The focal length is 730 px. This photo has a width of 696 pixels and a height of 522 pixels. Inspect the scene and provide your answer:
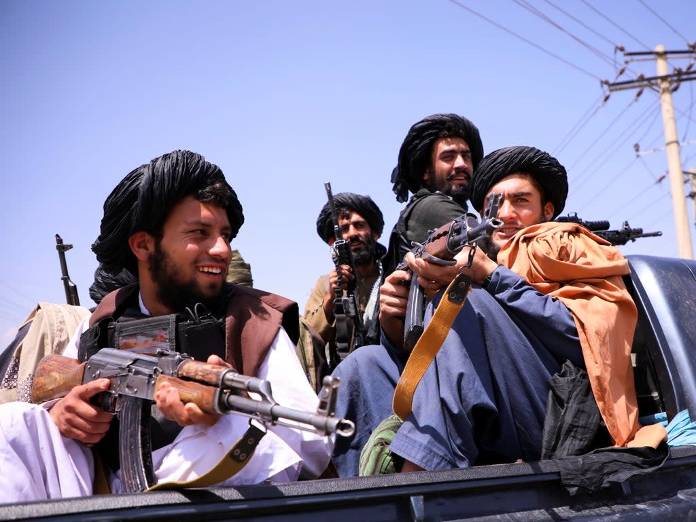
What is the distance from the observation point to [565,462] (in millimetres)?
2191

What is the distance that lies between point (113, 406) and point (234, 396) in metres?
0.60

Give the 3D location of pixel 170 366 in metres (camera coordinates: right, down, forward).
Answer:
(-0.53, 0.32, 2.20)

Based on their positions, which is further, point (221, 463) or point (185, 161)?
point (185, 161)

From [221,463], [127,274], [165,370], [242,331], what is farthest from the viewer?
[127,274]

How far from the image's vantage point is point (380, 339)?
342 centimetres

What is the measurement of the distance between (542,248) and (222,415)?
1.46 meters

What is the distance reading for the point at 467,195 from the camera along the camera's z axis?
456 cm

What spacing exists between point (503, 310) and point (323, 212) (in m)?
4.81

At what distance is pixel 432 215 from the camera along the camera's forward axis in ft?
13.4

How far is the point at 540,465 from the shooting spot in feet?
7.00

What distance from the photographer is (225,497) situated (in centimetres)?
169

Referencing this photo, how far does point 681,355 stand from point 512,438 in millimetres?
716

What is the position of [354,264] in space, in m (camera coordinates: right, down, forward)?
(0.06, 0.03, 6.60)

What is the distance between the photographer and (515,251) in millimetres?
3086

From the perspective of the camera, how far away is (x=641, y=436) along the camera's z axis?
245cm

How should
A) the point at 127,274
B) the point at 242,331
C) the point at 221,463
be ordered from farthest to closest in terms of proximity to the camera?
1. the point at 127,274
2. the point at 242,331
3. the point at 221,463

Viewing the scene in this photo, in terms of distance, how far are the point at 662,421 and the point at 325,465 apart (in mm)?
1287

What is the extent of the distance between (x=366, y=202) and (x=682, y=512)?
17.1 ft

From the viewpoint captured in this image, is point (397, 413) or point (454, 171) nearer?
point (397, 413)

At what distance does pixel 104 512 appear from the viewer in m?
1.55

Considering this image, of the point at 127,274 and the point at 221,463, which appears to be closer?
the point at 221,463

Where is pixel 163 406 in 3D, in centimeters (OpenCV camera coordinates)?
(-54, 42, 213)
